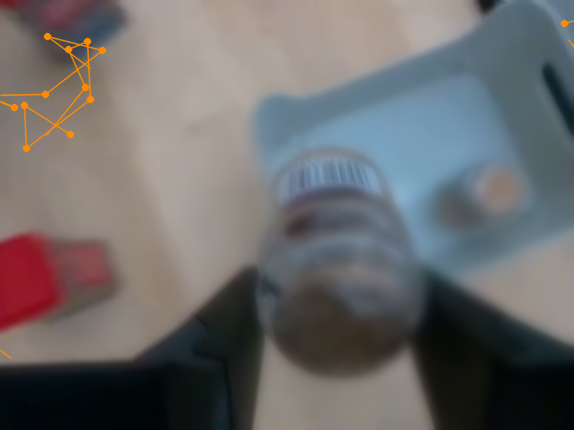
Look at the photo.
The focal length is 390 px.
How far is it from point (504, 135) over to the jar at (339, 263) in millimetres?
Approximately 277 millimetres
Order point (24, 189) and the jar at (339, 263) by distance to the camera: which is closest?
The jar at (339, 263)
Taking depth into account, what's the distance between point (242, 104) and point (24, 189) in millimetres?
Approximately 185 millimetres
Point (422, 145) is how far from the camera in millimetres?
Approximately 297 millimetres
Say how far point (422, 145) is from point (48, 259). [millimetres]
Approximately 264 millimetres
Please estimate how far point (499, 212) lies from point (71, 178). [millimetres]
Approximately 311 millimetres
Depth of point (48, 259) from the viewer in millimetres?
Approximately 222 millimetres
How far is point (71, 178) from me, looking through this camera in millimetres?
Approximately 309 millimetres
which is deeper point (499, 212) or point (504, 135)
Point (504, 135)
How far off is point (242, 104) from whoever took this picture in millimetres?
Approximately 309 millimetres
